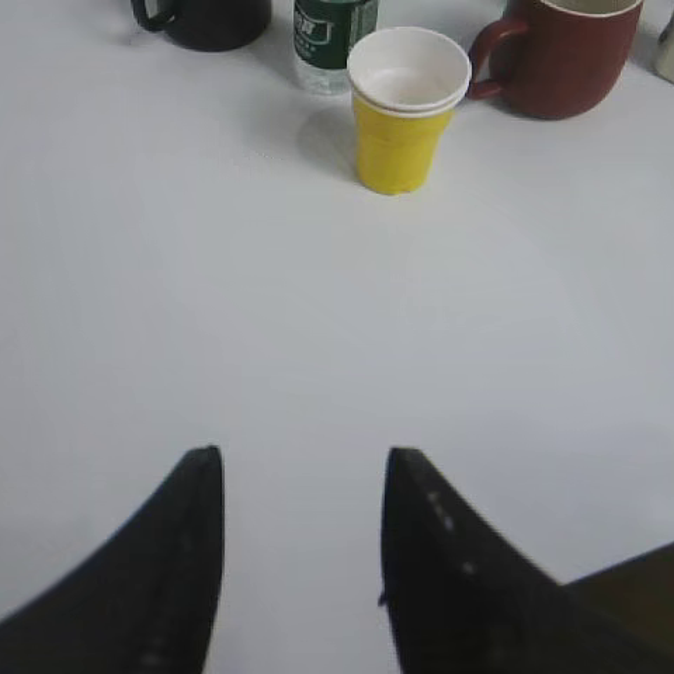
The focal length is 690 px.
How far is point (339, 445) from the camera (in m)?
0.35
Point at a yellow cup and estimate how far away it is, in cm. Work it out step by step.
Position in the image: (409, 73)
Endpoints: (356, 114), (455, 105)
Size in the image = sqrt((455 - 356)^2 + (114 - 105)^2) = 99 px
Actual size ≈ 5.7 cm
Depth = focal length * actual size / size in the image = 690 * 5.7 / 99 = 39.7 cm
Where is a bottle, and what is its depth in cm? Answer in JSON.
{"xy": [329, 27], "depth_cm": 46.3}
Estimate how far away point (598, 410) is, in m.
0.36
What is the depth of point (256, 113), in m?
0.50
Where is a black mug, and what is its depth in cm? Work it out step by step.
Position in the image: (197, 24)
Endpoints: (141, 25), (266, 25)
Size in the image = 266 - 141 = 125 px
Actual size ≈ 9.8 cm
Depth = focal length * actual size / size in the image = 690 * 9.8 / 125 = 54.1 cm
